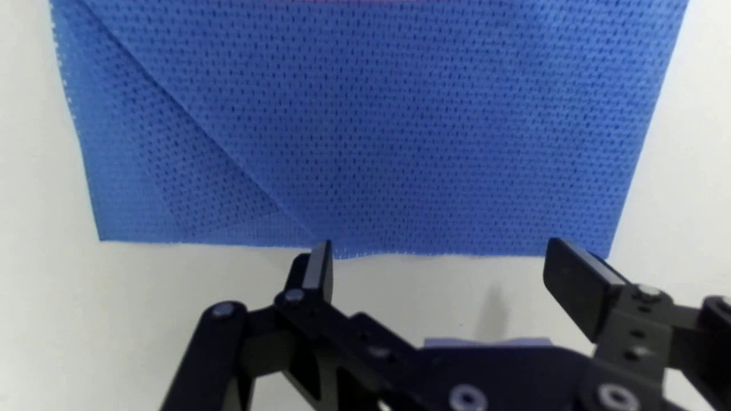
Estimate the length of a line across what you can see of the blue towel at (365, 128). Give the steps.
Real size ≈ 24.2 cm
Endpoints: (76, 128), (646, 128)
Size in pixels = 646 − 76 = 570 px
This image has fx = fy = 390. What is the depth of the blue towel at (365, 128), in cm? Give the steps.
Depth = focal length × real size / size in pixels = 390 × 24.2 / 570 = 16.6 cm
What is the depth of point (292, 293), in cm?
11.3
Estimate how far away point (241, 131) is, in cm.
16.1
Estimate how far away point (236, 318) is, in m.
0.105
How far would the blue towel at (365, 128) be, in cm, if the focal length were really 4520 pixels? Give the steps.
Depth = focal length × real size / size in pixels = 4520 × 24.2 / 570 = 191.9 cm
